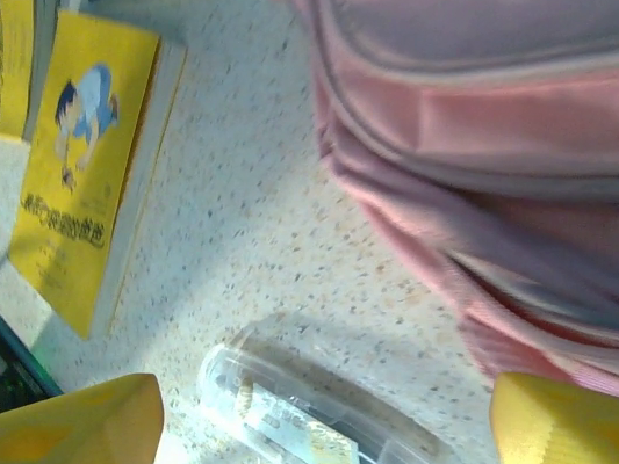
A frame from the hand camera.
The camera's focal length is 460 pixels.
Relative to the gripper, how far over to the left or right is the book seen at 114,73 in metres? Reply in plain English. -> It comes to 0.14 m to the left.
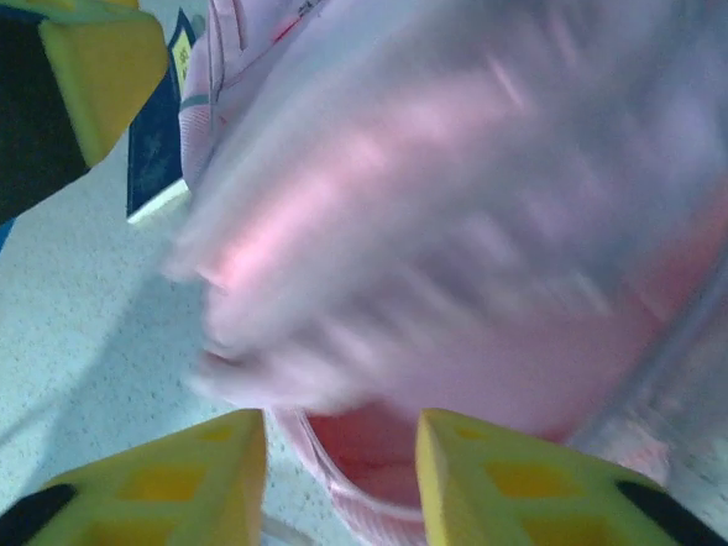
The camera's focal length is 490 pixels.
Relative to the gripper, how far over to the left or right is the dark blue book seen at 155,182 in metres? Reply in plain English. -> It comes to 0.17 m to the left.
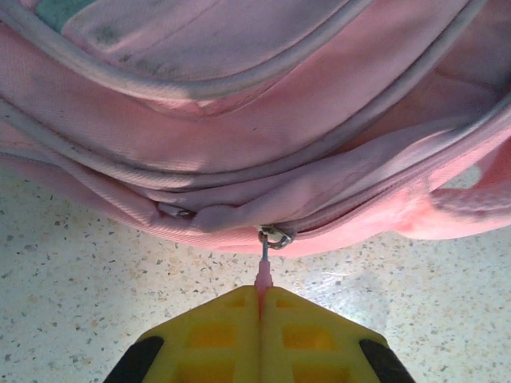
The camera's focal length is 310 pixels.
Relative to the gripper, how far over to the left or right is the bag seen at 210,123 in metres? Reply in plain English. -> It comes to 0.02 m to the left.
